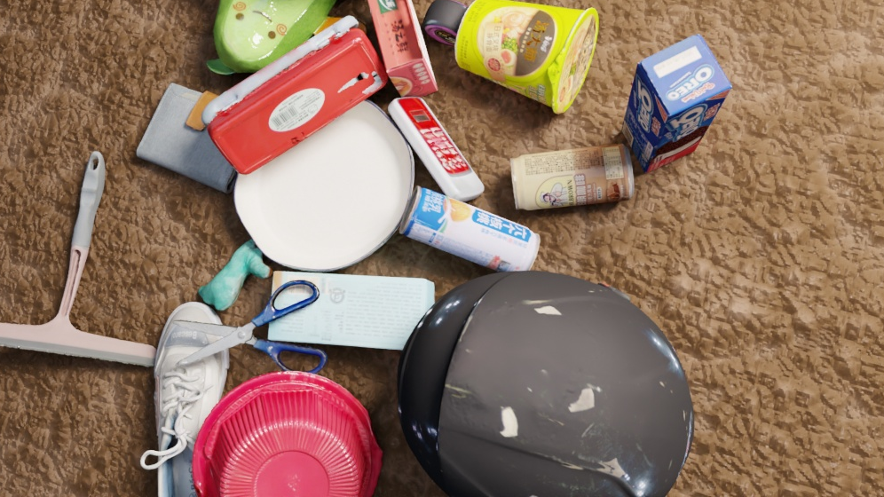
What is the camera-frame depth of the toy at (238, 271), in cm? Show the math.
Edge pixels: (203, 300), (262, 254)
Real size across the line of sight ≈ 8.5 cm
Size in the image = √((262 − 203)² + (300 − 254)²) = 75 px
Focal length ≈ 810 px
Depth = focal length × real size ÷ size in the image = 810 × 8.5 ÷ 75 = 91.8 cm
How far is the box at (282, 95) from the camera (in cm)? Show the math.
Edge pixels: (216, 146), (374, 47)
Real size across the line of sight ≈ 20.5 cm
Size in the image = √((374 − 216)² + (146 − 47)²) = 186 px
Depth = focal length × real size ÷ size in the image = 810 × 20.5 ÷ 186 = 89.3 cm
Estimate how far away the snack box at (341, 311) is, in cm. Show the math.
Edge pixels: (273, 291), (434, 301)
Real size across the line of sight ≈ 17.3 cm
Size in the image = √((434 − 273)² + (301 − 291)²) = 161 px
Depth = focal length × real size ÷ size in the image = 810 × 17.3 ÷ 161 = 87.0 cm
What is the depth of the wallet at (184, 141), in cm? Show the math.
Edge pixels: (141, 137), (236, 175)
Real size across the line of sight ≈ 12.2 cm
Size in the image = √((236 − 141)² + (175 − 137)²) = 102 px
Depth = focal length × real size ÷ size in the image = 810 × 12.2 ÷ 102 = 96.9 cm
